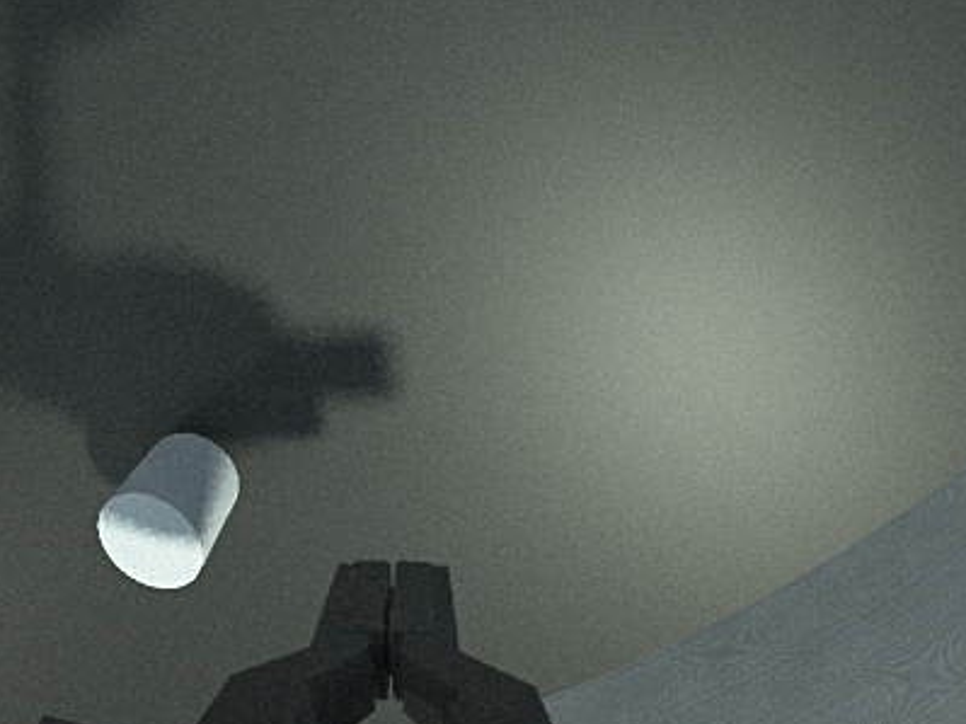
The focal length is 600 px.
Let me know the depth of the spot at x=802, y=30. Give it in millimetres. approximately 128 mm
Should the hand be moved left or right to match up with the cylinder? left
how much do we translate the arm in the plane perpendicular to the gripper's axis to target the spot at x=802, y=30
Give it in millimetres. right 119 mm; up 141 mm
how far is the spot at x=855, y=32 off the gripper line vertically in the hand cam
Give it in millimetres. up 146 mm
